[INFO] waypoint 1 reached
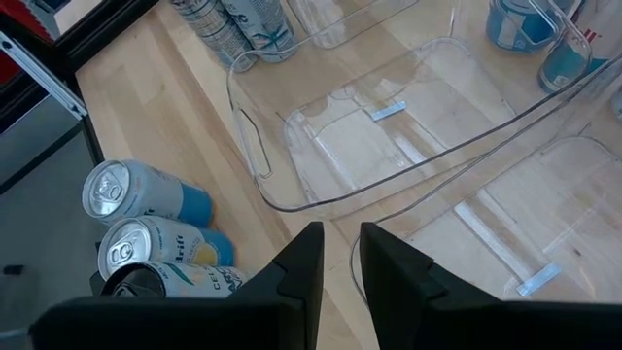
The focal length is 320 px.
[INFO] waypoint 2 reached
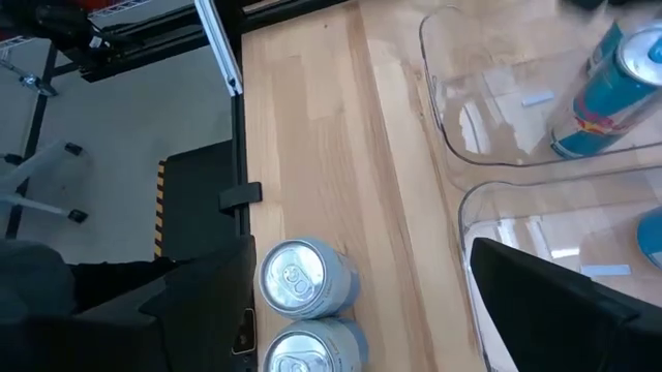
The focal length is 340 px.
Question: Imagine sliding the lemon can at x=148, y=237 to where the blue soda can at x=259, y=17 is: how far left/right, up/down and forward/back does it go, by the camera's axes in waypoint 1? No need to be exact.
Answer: right by 72 mm, up by 232 mm, forward by 109 mm

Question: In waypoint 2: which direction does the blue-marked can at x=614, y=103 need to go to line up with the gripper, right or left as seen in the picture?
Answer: left

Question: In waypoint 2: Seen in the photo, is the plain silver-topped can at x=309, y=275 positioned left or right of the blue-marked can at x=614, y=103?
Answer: left

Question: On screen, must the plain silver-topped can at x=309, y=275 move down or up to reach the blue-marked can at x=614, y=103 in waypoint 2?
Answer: up

